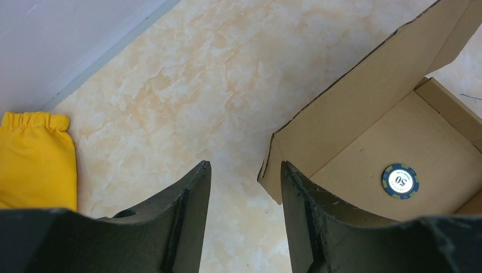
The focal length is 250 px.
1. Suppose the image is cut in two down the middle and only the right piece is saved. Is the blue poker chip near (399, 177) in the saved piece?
Yes
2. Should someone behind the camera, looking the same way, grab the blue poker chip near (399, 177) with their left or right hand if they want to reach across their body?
Left
